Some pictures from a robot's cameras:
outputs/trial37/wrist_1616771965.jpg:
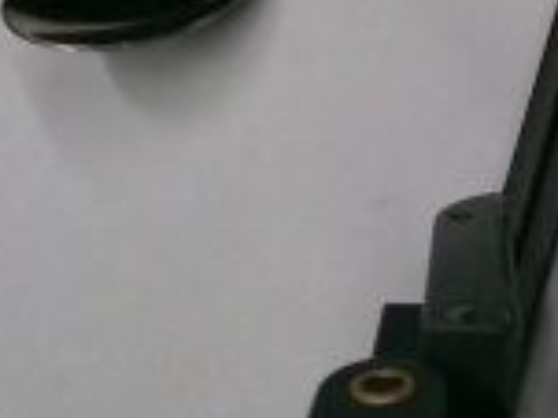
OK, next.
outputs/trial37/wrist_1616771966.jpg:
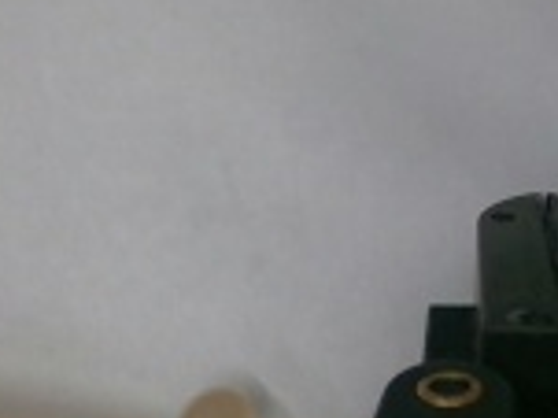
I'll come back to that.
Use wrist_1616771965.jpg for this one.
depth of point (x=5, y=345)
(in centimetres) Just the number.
14.7
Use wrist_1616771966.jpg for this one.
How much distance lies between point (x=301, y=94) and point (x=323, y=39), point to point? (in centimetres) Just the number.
1.0
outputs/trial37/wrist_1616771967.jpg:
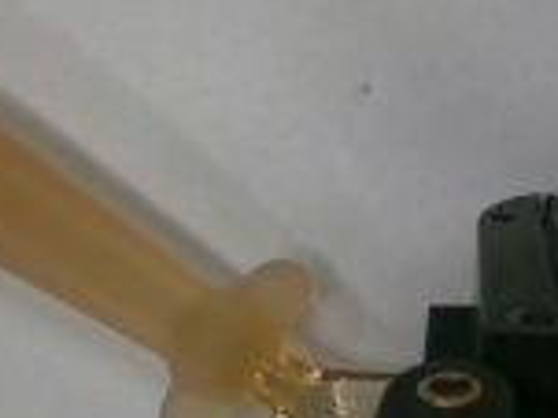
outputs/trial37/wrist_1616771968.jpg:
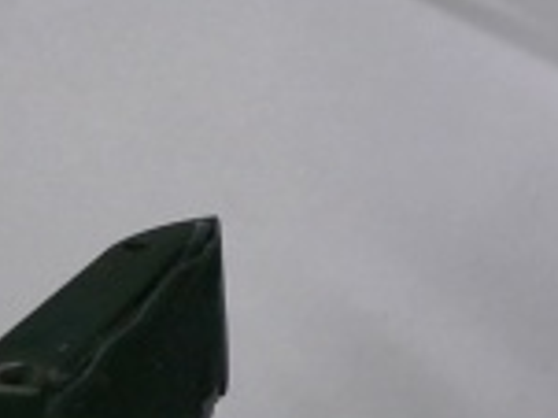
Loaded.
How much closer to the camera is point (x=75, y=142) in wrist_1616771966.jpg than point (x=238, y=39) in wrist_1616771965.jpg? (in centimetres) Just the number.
2.7
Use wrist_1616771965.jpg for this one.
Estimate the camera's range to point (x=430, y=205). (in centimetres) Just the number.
13.1
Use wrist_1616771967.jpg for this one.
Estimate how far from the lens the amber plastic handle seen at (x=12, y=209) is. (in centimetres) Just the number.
12.6
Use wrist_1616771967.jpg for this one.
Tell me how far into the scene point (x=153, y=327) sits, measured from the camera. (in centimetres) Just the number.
11.8
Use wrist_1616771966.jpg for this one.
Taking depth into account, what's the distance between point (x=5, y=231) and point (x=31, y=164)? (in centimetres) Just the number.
1.1
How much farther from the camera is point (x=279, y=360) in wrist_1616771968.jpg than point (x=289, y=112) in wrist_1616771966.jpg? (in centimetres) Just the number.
3.9
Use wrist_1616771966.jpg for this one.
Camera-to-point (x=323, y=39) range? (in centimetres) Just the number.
12.8
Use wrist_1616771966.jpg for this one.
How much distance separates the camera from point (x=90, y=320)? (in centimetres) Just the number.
12.2
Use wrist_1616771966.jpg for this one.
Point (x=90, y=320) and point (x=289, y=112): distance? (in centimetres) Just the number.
4.1
